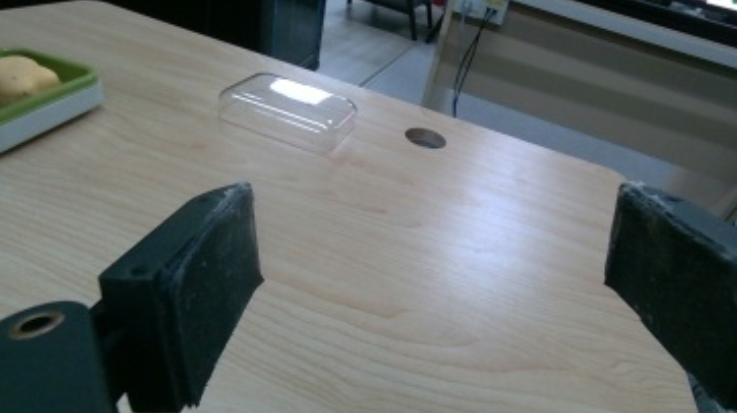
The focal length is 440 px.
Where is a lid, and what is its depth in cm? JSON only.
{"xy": [288, 106], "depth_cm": 46.2}
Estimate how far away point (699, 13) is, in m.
1.21
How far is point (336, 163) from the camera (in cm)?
42.8
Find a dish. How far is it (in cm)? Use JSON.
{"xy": [39, 110], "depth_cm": 34.9}
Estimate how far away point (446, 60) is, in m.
1.40
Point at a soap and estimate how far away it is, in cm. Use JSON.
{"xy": [13, 76], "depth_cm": 36.3}
